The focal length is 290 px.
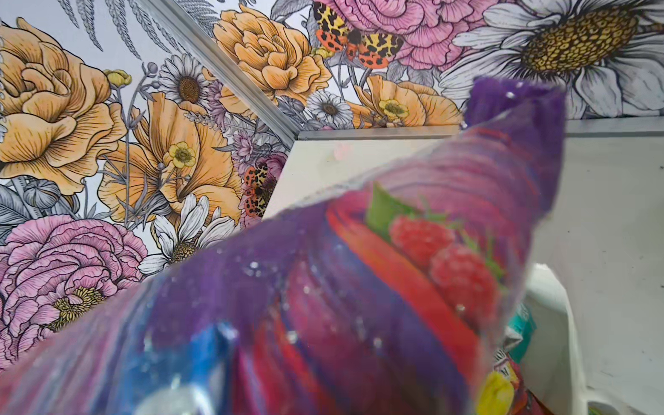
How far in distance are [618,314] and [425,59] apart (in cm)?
40.6

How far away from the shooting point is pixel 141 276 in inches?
24.20

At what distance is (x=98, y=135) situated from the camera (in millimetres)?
524

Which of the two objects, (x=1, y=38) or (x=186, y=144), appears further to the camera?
(x=186, y=144)

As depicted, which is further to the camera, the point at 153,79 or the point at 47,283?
the point at 153,79

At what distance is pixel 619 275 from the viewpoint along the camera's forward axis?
384 millimetres

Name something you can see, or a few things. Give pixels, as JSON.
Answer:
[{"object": "purple snack packet", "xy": [341, 303]}]

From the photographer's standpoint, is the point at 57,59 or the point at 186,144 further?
the point at 186,144

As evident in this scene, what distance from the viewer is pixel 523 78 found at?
0.46m

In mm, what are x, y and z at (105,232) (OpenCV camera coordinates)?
(-480, 49, 551)

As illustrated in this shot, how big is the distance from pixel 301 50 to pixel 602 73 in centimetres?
45.6

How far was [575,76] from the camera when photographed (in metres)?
0.43

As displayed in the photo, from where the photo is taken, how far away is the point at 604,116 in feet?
1.57

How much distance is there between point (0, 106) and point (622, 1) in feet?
2.78

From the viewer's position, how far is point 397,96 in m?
0.59

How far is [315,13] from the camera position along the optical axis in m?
0.49

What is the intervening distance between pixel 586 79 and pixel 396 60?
0.26m

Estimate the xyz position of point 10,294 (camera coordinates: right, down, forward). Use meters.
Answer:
(-0.581, 0.146, 0.447)
